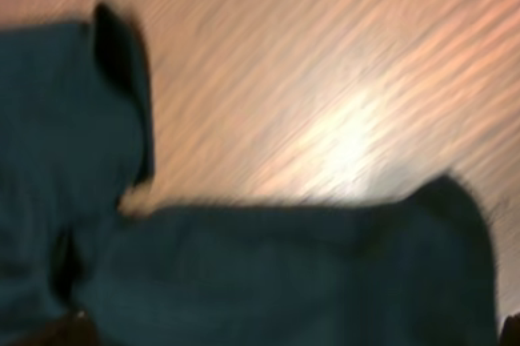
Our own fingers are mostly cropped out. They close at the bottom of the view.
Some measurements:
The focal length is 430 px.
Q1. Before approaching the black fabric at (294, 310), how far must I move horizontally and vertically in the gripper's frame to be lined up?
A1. Left 3 mm, down 136 mm.

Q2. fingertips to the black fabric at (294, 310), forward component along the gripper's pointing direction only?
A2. 160 mm.

